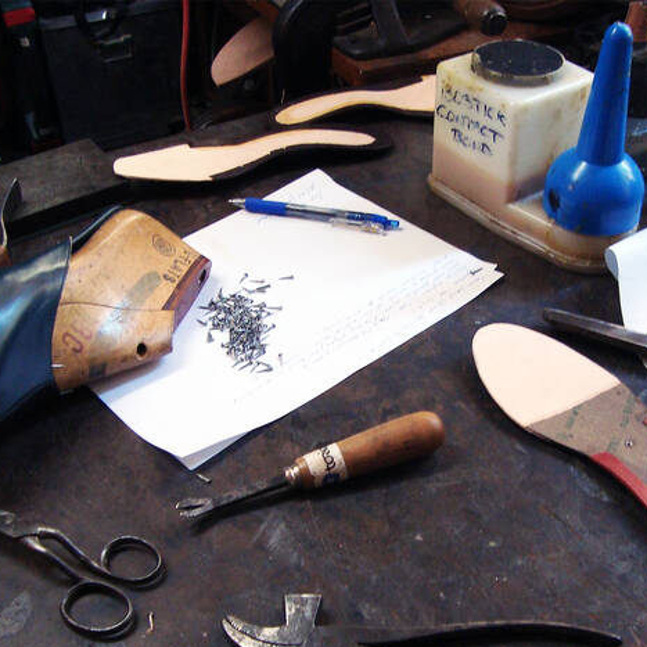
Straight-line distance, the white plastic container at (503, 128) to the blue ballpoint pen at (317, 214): 15.8 cm.
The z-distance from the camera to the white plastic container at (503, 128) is 84.9 cm.
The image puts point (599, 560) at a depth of 67.9 cm.
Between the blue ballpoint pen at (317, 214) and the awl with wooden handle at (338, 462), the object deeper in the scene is the blue ballpoint pen.
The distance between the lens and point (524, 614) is 65.7 cm.
